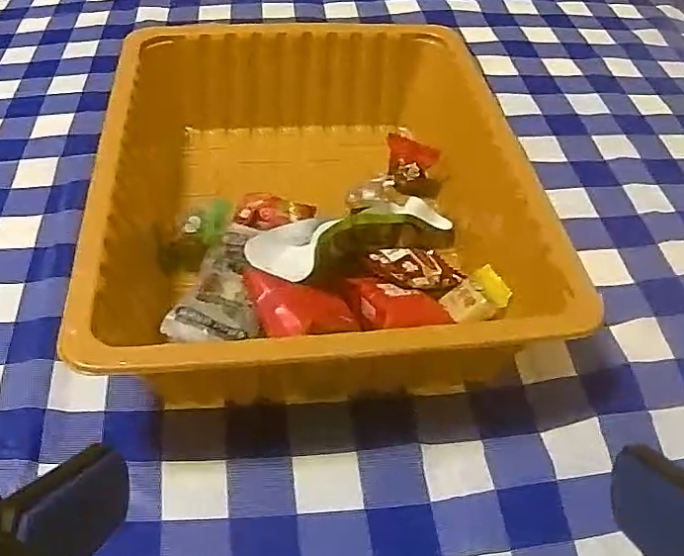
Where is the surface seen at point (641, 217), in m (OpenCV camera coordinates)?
(0.181, -0.037, 0.421)

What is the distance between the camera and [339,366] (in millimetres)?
300

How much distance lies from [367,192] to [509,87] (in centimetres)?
17.9

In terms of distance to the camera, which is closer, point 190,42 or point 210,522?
point 210,522

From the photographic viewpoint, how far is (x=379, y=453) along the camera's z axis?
1.006ft

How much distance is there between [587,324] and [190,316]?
0.17m

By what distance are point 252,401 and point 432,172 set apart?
0.19 meters

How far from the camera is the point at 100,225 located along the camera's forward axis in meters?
0.31

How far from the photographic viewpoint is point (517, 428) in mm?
316

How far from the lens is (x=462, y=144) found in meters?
0.41

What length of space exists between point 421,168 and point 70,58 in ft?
1.00

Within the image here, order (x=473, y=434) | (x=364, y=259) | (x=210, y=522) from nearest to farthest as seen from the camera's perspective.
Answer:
(x=210, y=522), (x=473, y=434), (x=364, y=259)

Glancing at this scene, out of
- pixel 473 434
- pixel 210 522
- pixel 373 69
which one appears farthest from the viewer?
pixel 373 69

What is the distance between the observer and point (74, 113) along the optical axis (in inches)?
19.07

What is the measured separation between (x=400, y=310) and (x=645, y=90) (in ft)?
1.08

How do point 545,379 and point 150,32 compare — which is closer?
point 545,379

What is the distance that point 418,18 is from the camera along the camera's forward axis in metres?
0.60

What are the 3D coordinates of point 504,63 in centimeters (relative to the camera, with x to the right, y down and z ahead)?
(12.5, -16.6, 54.6)

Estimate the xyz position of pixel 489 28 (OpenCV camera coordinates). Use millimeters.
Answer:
(124, -211, 591)

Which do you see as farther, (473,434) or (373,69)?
(373,69)

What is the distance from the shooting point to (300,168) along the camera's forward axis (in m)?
0.45

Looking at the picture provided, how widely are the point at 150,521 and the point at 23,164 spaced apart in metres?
0.27

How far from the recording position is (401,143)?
41.2cm
